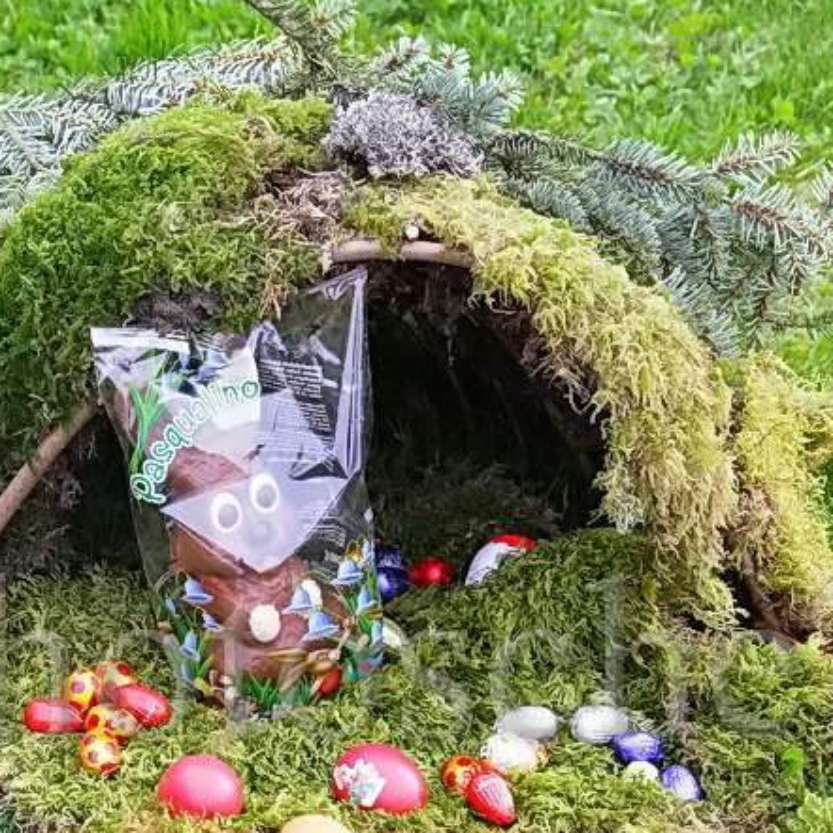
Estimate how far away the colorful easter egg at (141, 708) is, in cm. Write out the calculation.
Endpoints: (122, 684), (164, 723)
Physical size ≈ 11.8 cm
Apparent size = sqrt((164 - 122)^2 + (723 - 684)^2) = 57 px
Focal length ≈ 1890 px
Depth = focal length * physical size / apparent size = 1890 * 11.8 / 57 = 391.3 cm
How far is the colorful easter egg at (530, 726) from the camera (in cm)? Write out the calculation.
Endpoints: (497, 718), (556, 733)
Physical size ≈ 12.2 cm
Apparent size = sqrt((556 - 497)^2 + (733 - 718)^2) = 61 px
Depth = focal length * physical size / apparent size = 1890 * 12.2 / 61 = 378.0 cm
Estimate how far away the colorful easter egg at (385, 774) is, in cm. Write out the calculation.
Endpoints: (331, 779), (425, 779)
Physical size ≈ 18.0 cm
Apparent size = 425 - 331 = 94 px
Depth = focal length * physical size / apparent size = 1890 * 18.0 / 94 = 361.9 cm
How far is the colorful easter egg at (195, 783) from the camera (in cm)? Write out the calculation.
Endpoints: (157, 789), (243, 789)
Physical size ≈ 16.4 cm
Apparent size = 243 - 157 = 86 px
Depth = focal length * physical size / apparent size = 1890 * 16.4 / 86 = 360.4 cm
